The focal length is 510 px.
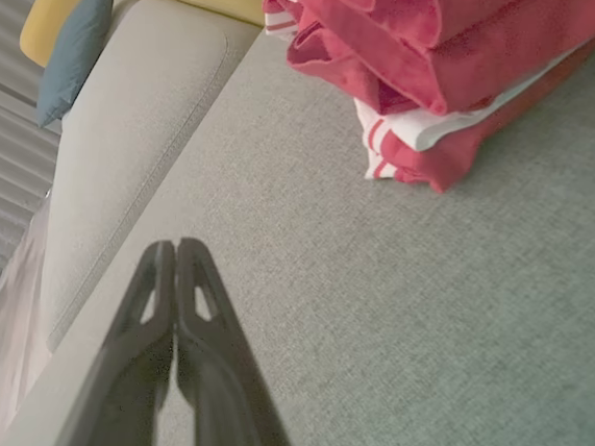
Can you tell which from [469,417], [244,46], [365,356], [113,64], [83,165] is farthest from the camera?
[113,64]

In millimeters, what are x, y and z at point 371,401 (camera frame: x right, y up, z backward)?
(24, -60, -184)

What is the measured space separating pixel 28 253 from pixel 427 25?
3575mm

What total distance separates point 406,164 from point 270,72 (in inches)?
7.56

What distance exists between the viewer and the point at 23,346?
7.054 ft

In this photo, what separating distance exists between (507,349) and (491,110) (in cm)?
7.4

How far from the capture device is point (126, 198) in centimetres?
65.3

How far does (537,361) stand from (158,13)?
3.531ft

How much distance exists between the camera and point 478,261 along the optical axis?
179mm

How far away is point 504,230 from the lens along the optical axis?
178mm

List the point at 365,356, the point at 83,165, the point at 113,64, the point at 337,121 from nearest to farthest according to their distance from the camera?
the point at 365,356, the point at 337,121, the point at 83,165, the point at 113,64

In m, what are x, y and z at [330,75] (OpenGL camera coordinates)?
(0.012, 0.057, -0.208)

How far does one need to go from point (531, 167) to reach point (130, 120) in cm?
64.5

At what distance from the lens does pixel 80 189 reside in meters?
0.783

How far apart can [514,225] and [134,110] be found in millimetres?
656

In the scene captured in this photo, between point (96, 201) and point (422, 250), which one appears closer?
point (422, 250)

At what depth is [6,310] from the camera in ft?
9.525

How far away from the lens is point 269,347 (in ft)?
0.742

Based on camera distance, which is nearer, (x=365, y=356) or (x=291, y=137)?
(x=365, y=356)

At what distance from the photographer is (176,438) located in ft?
0.793

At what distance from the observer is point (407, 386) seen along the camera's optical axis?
0.582 ft

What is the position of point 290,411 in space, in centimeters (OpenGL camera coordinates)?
(-0.3, -7.2, -20.4)
